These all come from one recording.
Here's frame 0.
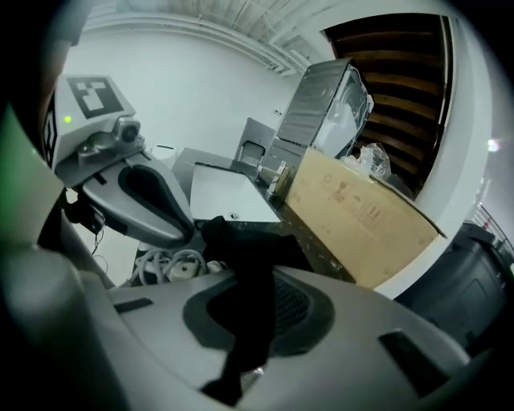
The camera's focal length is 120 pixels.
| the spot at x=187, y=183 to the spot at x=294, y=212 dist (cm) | 44.1 |
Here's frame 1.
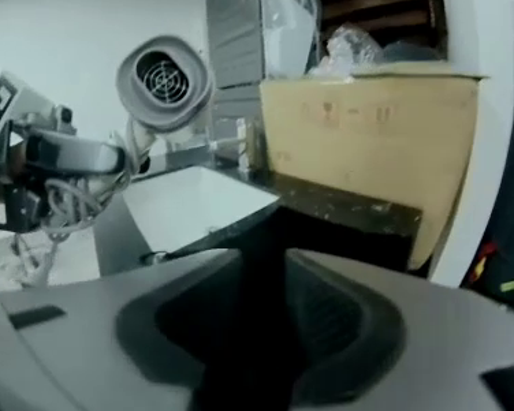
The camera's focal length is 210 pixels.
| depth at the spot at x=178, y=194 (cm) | 65.3 |
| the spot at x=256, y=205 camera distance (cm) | 50.8 |
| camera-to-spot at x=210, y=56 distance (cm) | 99.8 |
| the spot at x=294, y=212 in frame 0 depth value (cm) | 52.3 |
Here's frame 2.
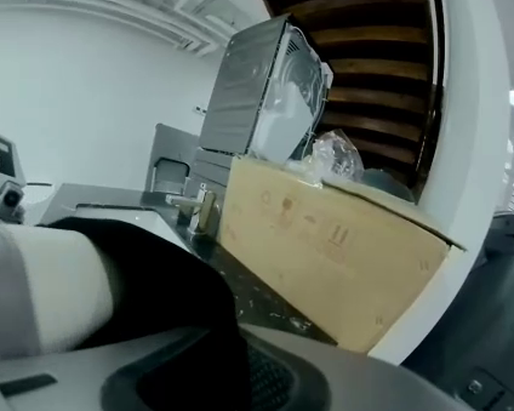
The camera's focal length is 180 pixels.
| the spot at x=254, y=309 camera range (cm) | 32.3 |
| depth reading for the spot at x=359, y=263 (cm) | 29.0 |
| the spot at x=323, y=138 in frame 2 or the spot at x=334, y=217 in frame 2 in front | spot at x=334, y=217 in frame 2 |
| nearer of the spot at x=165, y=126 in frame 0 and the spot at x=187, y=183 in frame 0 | spot at x=187, y=183 in frame 0 |
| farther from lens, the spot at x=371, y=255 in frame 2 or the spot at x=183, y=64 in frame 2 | spot at x=183, y=64 in frame 2 |
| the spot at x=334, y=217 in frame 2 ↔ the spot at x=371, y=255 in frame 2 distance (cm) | 8.8 |
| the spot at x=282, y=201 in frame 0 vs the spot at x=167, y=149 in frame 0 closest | spot at x=282, y=201 in frame 0 |
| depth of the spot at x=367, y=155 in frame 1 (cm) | 39.7 |
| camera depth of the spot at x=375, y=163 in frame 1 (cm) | 39.4 |
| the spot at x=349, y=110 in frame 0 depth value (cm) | 64.9 |
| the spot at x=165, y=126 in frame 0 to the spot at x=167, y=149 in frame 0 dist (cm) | 41.9 |
